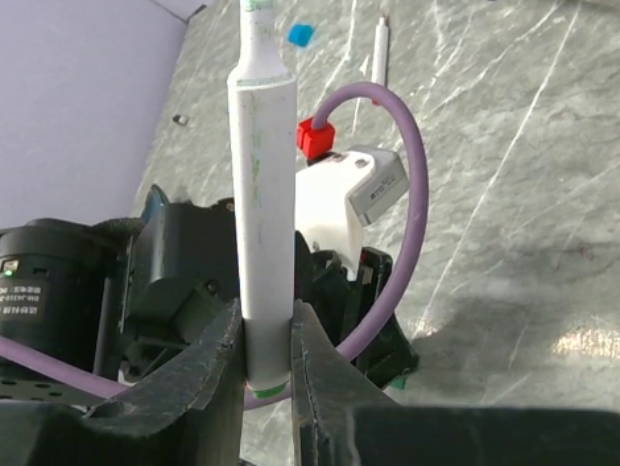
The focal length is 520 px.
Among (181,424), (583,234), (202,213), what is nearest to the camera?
(181,424)

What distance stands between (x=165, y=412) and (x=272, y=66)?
6.3 cm

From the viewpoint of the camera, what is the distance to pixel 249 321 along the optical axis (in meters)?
0.128

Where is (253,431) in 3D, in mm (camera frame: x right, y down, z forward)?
(-54, 190, 489)

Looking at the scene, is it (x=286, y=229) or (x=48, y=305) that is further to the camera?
(x=48, y=305)

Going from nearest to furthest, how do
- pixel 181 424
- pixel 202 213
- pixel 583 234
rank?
pixel 181 424
pixel 202 213
pixel 583 234

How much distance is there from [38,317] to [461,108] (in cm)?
36.3

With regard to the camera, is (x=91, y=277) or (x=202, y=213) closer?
(x=202, y=213)

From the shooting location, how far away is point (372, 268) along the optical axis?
30.2 cm

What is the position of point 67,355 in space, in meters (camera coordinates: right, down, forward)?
(-0.105, 0.053, 0.217)

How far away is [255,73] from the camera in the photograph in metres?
0.096

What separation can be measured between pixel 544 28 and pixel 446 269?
0.204 meters

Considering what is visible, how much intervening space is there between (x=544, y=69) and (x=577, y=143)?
7.4 centimetres

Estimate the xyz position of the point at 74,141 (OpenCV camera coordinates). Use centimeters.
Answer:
(-40.1, -15.5, 86.8)

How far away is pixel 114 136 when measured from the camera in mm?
916

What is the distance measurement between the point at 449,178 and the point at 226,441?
1.212 feet

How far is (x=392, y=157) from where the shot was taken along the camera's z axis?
0.291 m

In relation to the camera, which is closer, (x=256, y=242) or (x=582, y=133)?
(x=256, y=242)

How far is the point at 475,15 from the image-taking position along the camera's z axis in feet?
1.551

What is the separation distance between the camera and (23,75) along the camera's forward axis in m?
0.820

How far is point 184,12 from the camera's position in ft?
3.368

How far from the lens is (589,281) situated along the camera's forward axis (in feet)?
1.065

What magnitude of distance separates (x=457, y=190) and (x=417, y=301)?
0.308ft
